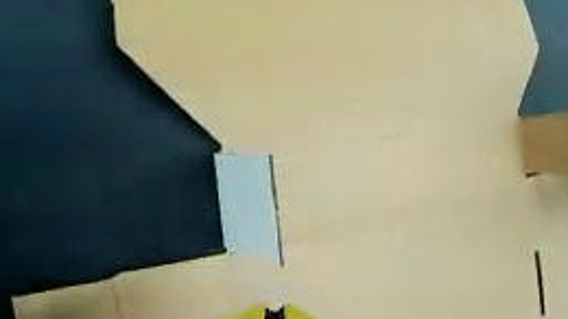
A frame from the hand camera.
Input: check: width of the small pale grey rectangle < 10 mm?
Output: no
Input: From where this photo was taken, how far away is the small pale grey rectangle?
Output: 173 mm
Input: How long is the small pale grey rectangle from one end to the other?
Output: 37 mm
